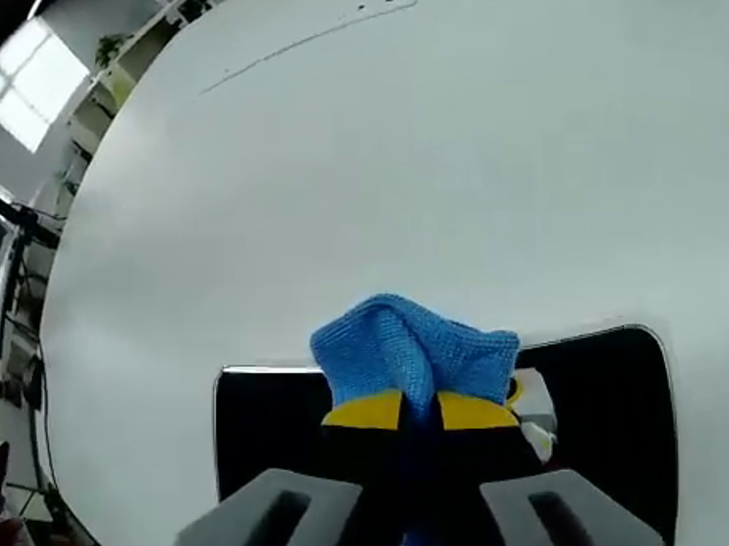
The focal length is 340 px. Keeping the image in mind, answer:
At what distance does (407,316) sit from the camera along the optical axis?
0.102 m

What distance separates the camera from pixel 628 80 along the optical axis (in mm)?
140

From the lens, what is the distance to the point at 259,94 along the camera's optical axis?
0.283 meters

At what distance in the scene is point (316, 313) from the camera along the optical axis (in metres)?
0.170

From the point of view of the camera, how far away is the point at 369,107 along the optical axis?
0.694ft

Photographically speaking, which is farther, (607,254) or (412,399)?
(607,254)

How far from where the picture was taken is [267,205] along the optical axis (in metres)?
0.214

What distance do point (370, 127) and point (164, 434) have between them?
10.13 inches

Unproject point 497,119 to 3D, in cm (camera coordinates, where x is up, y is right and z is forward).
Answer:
(8.9, 7.7, 16.8)

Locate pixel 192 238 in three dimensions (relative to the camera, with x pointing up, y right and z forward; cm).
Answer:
(2.4, -13.6, 23.7)

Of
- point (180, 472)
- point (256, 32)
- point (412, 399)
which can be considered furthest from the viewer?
point (256, 32)

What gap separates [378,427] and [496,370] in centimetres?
4.2

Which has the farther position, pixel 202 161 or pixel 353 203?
pixel 202 161

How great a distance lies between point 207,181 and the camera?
258 millimetres

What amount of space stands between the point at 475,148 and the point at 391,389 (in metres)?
0.134

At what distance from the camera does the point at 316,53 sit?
10.80 inches

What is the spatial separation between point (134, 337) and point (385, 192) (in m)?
0.239

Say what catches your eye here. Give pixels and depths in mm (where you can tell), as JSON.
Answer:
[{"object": "black mirror", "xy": [609, 397]}, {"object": "blue cloth", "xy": [413, 353], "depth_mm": 100}]
